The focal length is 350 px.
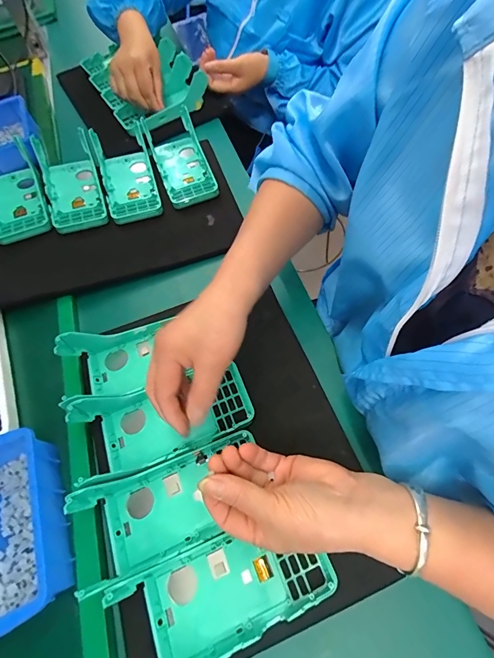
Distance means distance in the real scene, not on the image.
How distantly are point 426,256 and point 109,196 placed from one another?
471mm

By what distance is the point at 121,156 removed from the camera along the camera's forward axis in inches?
22.56

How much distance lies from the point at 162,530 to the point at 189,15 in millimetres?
1478

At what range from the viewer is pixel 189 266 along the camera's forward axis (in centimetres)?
49.2

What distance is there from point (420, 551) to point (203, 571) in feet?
0.604

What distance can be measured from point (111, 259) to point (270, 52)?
49.8 cm

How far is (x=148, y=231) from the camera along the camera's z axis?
0.511 metres

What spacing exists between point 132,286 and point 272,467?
1.043 feet

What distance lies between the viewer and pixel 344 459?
349 millimetres

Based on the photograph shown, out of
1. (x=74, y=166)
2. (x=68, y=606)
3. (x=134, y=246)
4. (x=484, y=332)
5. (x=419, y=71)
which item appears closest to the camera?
(x=484, y=332)

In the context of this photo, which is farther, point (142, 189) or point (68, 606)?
point (142, 189)

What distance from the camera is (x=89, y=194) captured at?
53.3cm

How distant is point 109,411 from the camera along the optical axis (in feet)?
1.261

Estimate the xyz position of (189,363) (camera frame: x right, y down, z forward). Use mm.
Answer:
(-45, 27, 282)

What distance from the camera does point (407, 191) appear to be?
23.9 centimetres

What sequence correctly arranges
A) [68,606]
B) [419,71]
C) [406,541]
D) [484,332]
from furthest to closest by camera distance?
[68,606]
[406,541]
[419,71]
[484,332]

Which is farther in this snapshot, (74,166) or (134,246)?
(74,166)

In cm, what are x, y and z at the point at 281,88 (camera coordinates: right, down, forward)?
(6.6, -45.9, 65.0)

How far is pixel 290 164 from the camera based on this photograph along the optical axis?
1.082 feet

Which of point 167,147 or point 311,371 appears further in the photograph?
point 167,147

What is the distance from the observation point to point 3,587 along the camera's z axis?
0.318 meters

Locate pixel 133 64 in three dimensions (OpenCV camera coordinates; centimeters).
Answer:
(-18.0, -42.4, 55.3)

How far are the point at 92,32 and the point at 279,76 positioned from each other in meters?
0.428
